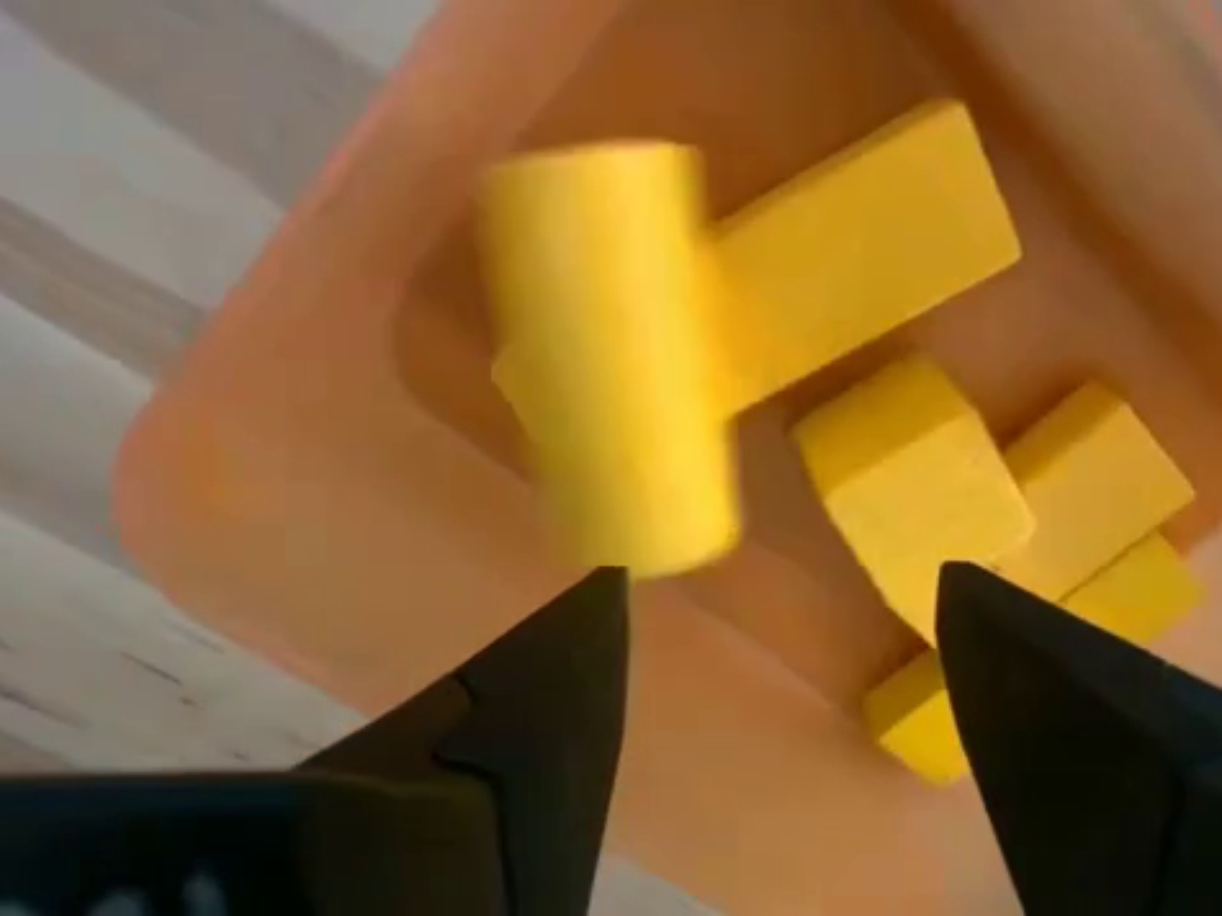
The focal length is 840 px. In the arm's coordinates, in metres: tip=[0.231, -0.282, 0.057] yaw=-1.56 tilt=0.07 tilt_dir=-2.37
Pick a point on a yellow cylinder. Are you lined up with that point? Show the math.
Yellow cylinder: at (590, 209)
Where the gripper would land: (748, 410)
Offset right in the picture ≈ -0.027 m
Offset up in the picture ≈ 0.045 m
Picture right, in the arm's axes = (cos(yaw), sin(yaw)) = (cos(-1.56), sin(-1.56)) = (0.011, -1.000)
Picture up, in the arm's axes = (-sin(yaw), cos(yaw)) = (1.000, 0.011)
Move = offset right × picture right + offset up × picture up = -0.027 × (0.011, -1.000) + 0.045 × (1.000, 0.011) = (0.045, 0.027) m
Goal = tip + move = (0.231, -0.282) + (0.045, 0.027) = (0.276, -0.255) m
Distance to move = √(0.045² + 0.027²) = 0.052 m
Lined up (within 0.02 m)? 0.052 ≥ 0.02, so no
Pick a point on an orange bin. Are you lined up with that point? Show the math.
Orange bin: at (333, 526)
Where the gripper would land: (748, 410)
Offset right in the picture ≈ -0.088 m
Offset up in the picture ≈ -0.024 m
Picture right, in the arm's axes = (cos(yaw), sin(yaw)) = (cos(-1.56), sin(-1.56)) = (0.011, -1.000)
Picture up, in the arm's axes = (-sin(yaw), cos(yaw)) = (1.000, 0.011)
Move = offset right × picture right + offset up × picture up = -0.088 × (0.011, -1.000) + (-0.024) × (1.000, 0.011) = (-0.025, 0.088) m
Goal = tip + move = (0.231, -0.282) + (-0.025, 0.088) = (0.206, -0.194) m
Distance to move = √((-0.025)² + 0.088²) = 0.091 m
Lined up (within 0.02 m)? 0.091 ≥ 0.02, so no
